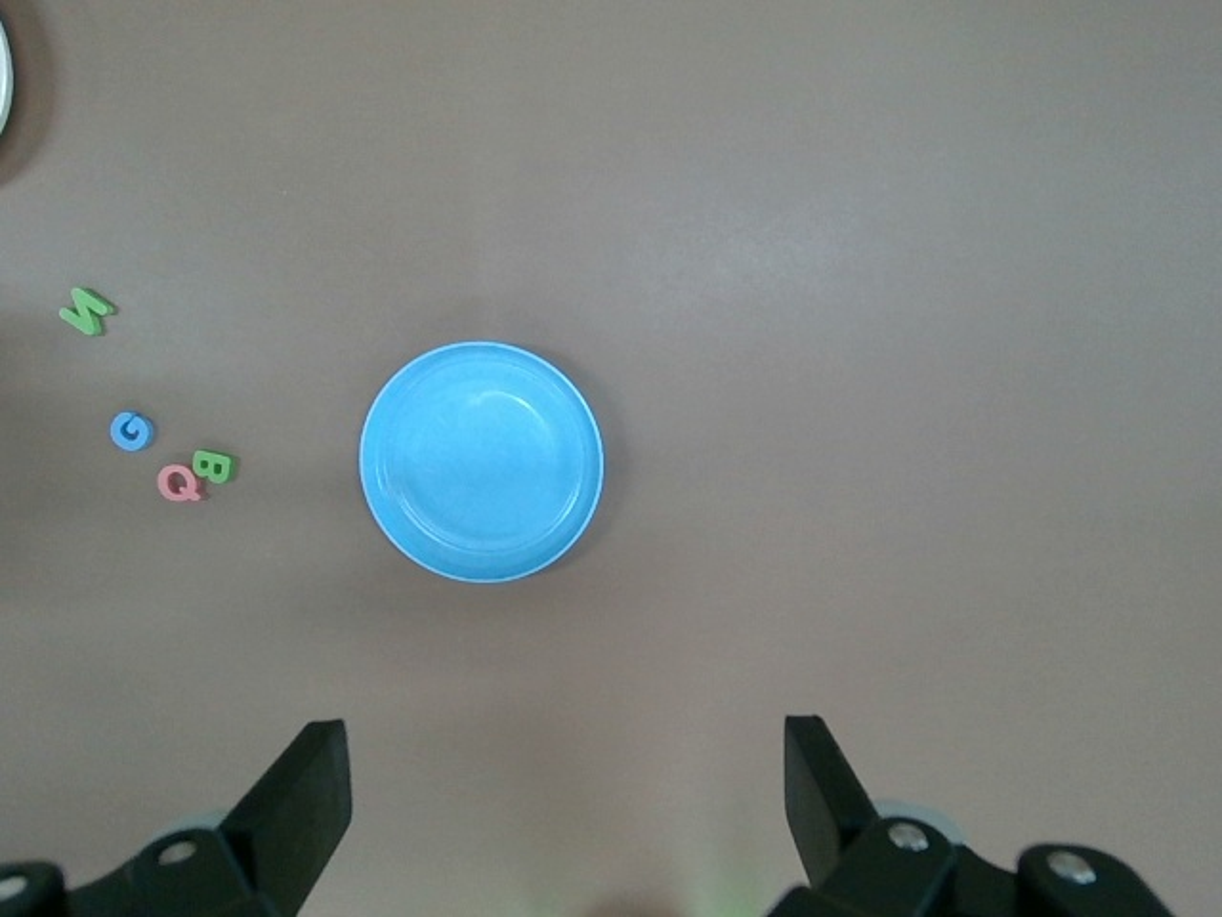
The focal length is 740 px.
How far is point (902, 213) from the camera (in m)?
0.589
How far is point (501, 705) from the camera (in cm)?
65.7
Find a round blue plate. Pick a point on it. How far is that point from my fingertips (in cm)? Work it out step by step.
Where the fingertips would meet: at (566, 730), depth ~ 16.4 cm
Round blue plate: at (480, 461), depth ~ 62.0 cm
Forward = object depth - fingertip depth = 62.0 - 16.4 = 45.6 cm
Right of the fingertips ~ -10.2 cm
Down from the fingertips ~ -6.0 cm
Distance = sqrt(forward**2 + right**2 + down**2) = sqrt(45.6**2 + (-10.2)**2 + (-6.0)**2) = 47.1 cm
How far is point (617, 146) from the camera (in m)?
0.584
